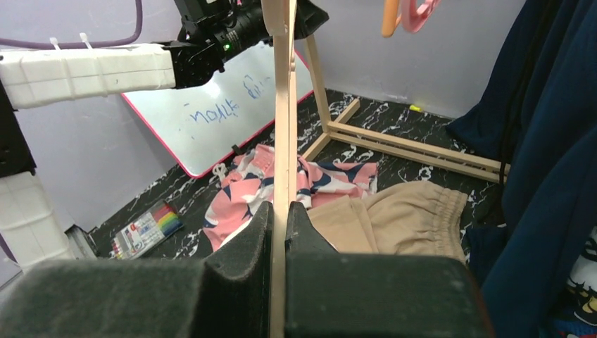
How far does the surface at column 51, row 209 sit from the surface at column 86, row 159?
around 393mm
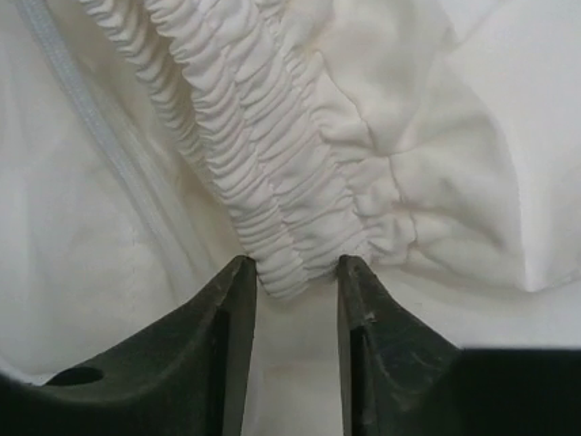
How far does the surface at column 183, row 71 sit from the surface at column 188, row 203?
around 43mm
